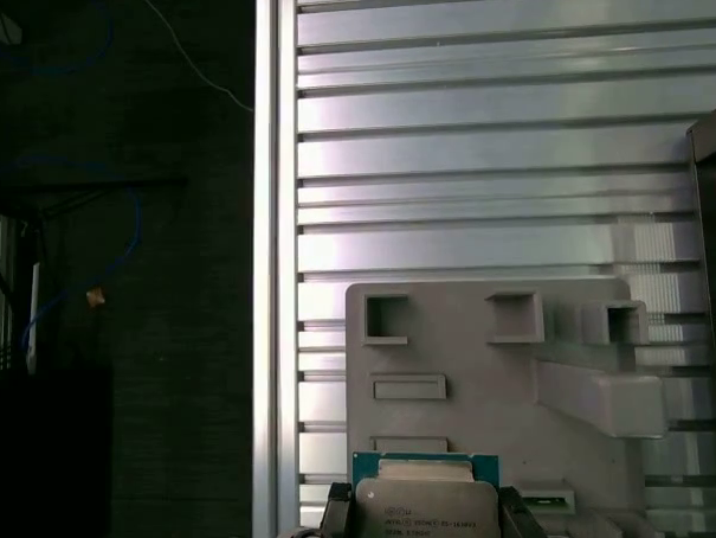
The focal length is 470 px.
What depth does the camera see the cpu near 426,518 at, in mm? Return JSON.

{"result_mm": 137}

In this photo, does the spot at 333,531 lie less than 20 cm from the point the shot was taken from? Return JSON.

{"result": true}

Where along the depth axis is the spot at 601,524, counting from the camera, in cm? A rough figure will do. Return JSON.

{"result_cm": 32}

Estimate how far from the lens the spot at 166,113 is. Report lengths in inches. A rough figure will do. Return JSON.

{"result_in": 53}

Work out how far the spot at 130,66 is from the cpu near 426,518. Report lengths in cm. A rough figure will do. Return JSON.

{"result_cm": 158}

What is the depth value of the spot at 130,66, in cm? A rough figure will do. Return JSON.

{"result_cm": 138}

